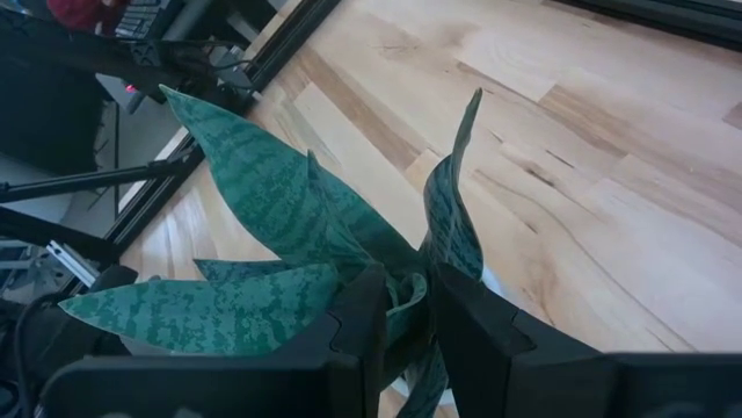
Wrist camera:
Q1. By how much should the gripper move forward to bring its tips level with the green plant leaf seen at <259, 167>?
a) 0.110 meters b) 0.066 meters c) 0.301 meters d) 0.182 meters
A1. b

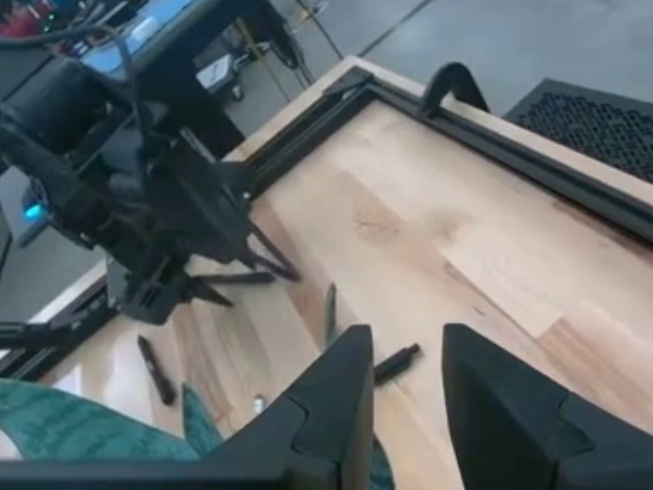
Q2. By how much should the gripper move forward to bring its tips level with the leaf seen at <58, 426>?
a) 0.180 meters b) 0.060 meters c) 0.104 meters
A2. b

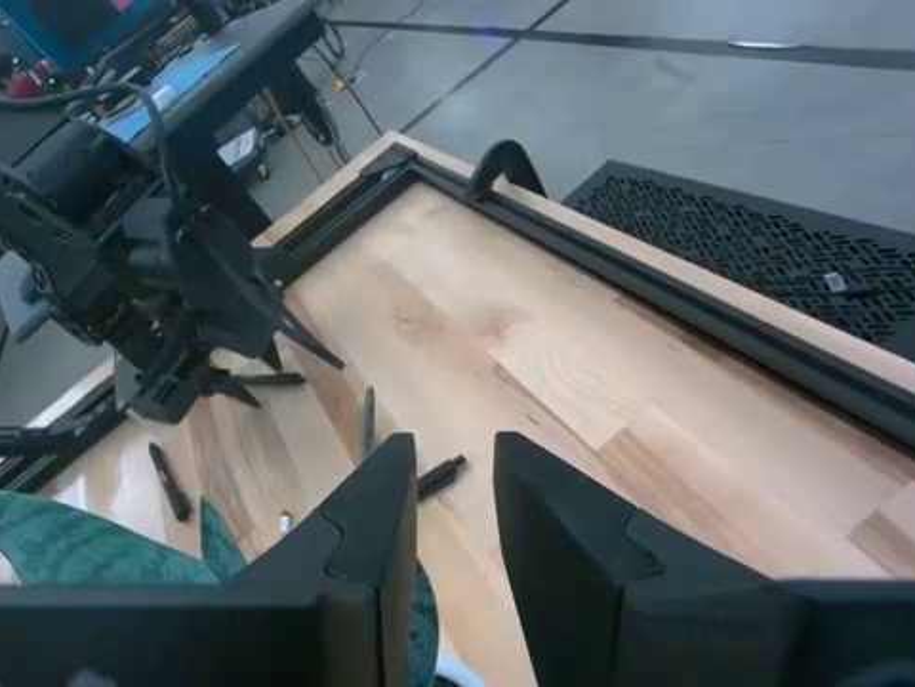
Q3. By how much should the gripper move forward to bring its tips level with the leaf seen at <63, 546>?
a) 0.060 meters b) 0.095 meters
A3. a

